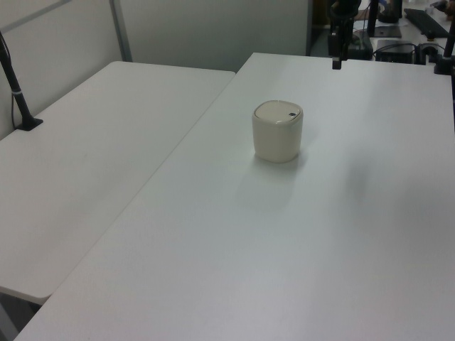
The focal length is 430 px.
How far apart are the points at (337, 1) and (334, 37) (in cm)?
8.3
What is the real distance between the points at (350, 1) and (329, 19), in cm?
6.1
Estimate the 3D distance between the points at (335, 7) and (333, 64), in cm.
13.8
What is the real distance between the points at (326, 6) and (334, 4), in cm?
2.6
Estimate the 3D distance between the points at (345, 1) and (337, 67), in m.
0.159
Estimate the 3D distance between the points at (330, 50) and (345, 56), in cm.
10.4
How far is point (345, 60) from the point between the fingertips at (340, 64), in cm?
2.8
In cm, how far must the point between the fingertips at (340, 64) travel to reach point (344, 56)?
2.9
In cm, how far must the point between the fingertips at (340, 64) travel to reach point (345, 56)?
2.9
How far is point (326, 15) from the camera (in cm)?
103.3
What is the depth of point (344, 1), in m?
0.989
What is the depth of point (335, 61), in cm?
107.2
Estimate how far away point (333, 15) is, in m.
1.014
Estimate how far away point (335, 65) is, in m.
1.078
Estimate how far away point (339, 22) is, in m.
1.015
